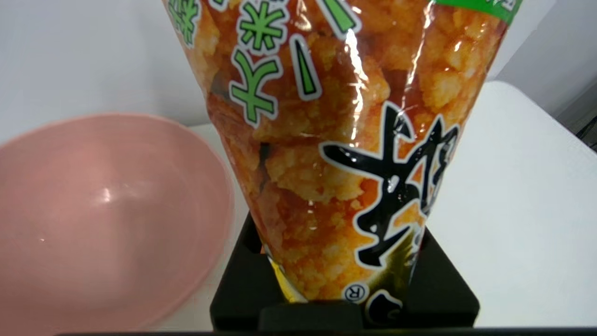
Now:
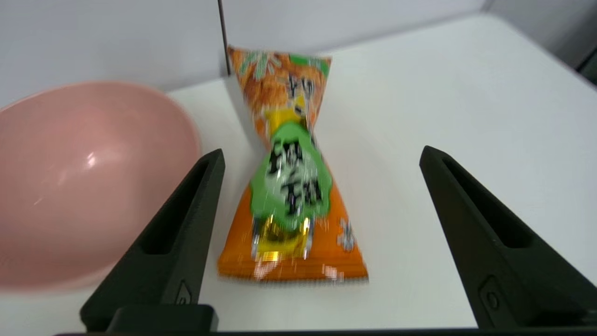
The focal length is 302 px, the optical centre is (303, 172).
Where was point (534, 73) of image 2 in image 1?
[550, 145]
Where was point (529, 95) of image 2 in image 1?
[547, 166]
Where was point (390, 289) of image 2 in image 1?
out of view
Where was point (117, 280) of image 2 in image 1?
on the gripper
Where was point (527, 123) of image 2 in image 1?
[548, 196]
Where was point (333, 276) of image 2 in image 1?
out of view
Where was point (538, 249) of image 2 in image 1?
on the gripper
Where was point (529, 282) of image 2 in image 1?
on the gripper
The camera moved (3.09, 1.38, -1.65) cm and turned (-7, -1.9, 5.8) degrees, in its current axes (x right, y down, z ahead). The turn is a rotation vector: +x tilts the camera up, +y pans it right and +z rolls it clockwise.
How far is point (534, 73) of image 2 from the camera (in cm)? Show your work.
Match in image 1: (550, 145)
Lens distortion: small
Without the rotation = (550, 145) rotated by (7, 1.9, -5.8) degrees = (567, 79)
Parallax in x = 567 - 534 = 33 px
Pixels from centre = 567 - 303 = 264 px
Depth = (focal length * move right - pixels from centre * move ahead) / parallax = (302 * 3.09 - 264 * (-1.65)) / 33 = (933.18 - (-435.6)) / 33 = 1368.78 / 33 = 41.5 cm
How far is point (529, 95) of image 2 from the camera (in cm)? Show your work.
Match in image 1: (547, 166)
Lens distortion: small
Without the rotation = (547, 166) rotated by (7, 1.9, -5.8) degrees = (564, 102)
Parallax in x = 564 - 529 = 35 px
Pixels from centre = 564 - 303 = 261 px
Depth = (focal length * move right - pixels from centre * move ahead) / parallax = (302 * 3.09 - 261 * (-1.65)) / 35 = (933.18 - (-430.65)) / 35 = 1363.83 / 35 = 39.0 cm
